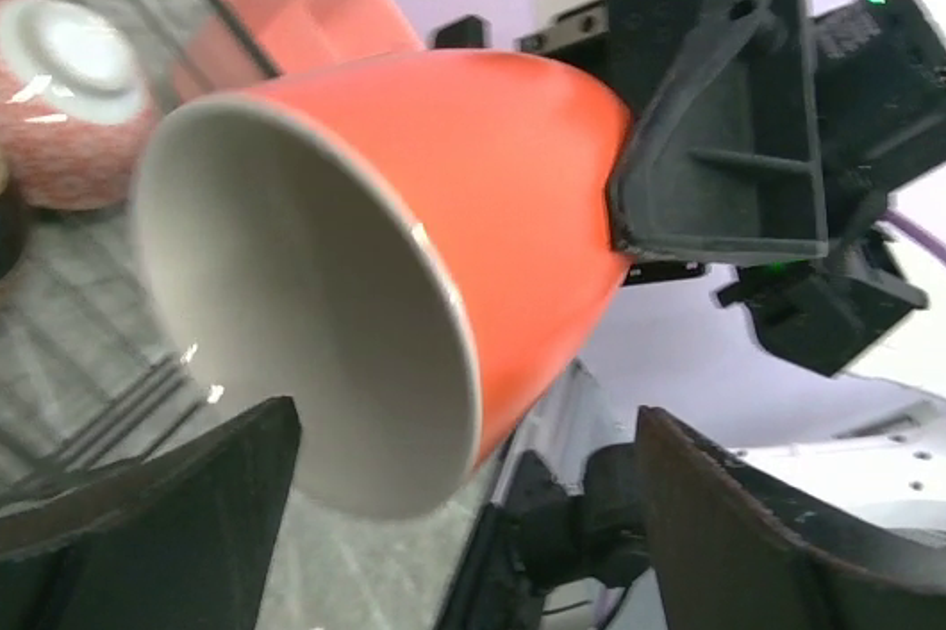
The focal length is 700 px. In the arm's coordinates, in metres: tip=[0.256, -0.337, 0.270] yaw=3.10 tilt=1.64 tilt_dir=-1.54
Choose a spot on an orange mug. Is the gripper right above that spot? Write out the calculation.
Orange mug: pixel (472, 266)
Where the gripper would land: (464, 417)
Gap right in the picture ≈ -0.038 m
Gap up in the picture ≈ -0.013 m, ignoring height (the point only appears above the landing spot because of the viewpoint)
Picture right, in the arm's axes = (cos(yaw), sin(yaw)) = (cos(3.10), sin(3.10)) = (-0.999, 0.042)
Picture up, in the arm's axes = (-sin(yaw), cos(yaw)) = (-0.042, -0.999)
Move = gap right × picture right + gap up × picture up = -0.038 × (-0.999, 0.042) + (-0.013) × (-0.042, -0.999) = (0.039, 0.011) m
New position = tip + move = (0.256, -0.337) + (0.039, 0.011) = (0.295, -0.326) m
Length of the move = √(0.039² + 0.011²) = 0.041 m
Lined up (within 0.02 m)? 0.041 ≥ 0.02, so no
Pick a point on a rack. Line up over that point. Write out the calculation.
Rack: pixel (68, 388)
Where the gripper would land: (464, 417)
Gap right in the picture ≈ -0.027 m
Gap up in the picture ≈ 0.128 m
Picture right, in the arm's axes = (cos(yaw), sin(yaw)) = (cos(3.10), sin(3.10)) = (-0.999, 0.042)
Picture up, in the arm's axes = (-sin(yaw), cos(yaw)) = (-0.042, -0.999)
Move = gap right × picture right + gap up × picture up = -0.027 × (-0.999, 0.042) + 0.128 × (-0.042, -0.999) = (0.022, -0.129) m
New position = tip + move = (0.256, -0.337) + (0.022, -0.129) = (0.278, -0.466) m
Length of the move = √(0.022² + (-0.129)²) = 0.131 m
Lined up before the move (within 0.02 m)? 0.131 ≥ 0.02, so no
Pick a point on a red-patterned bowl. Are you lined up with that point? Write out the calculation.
Red-patterned bowl: pixel (36, 66)
Where the gripper would land: (464, 417)
Gap right in the picture ≈ -0.121 m
Gap up in the picture ≈ 0.214 m
Picture right, in the arm's axes = (cos(yaw), sin(yaw)) = (cos(3.10), sin(3.10)) = (-0.999, 0.042)
Picture up, in the arm's axes = (-sin(yaw), cos(yaw)) = (-0.042, -0.999)
Move = gap right × picture right + gap up × picture up = -0.121 × (-0.999, 0.042) + 0.214 × (-0.042, -0.999) = (0.112, -0.219) m
New position = tip + move = (0.256, -0.337) + (0.112, -0.219) = (0.368, -0.556) m
Length of the move = √(0.112² + (-0.219)²) = 0.246 m
Lined up (within 0.02 m)? 0.246 ≥ 0.02, so no
